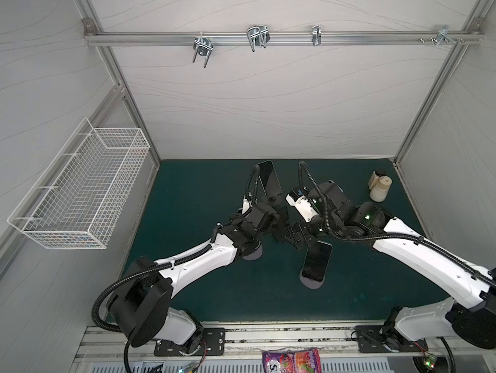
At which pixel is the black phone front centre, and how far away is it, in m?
(322, 252), 0.745 m
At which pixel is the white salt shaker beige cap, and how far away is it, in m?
(379, 193), 1.063 m
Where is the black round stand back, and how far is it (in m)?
(269, 201), 1.093 m
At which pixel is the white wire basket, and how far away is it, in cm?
(78, 199), 69.6 cm
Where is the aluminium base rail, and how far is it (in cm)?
(331, 341), 76.8 cm
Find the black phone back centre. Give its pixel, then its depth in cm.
(266, 170), 102.2 cm
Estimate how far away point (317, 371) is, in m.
0.690
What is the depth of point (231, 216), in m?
0.790
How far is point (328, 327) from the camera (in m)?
0.789
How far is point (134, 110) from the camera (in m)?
1.026
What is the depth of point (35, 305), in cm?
61.0
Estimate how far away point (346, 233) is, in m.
0.515
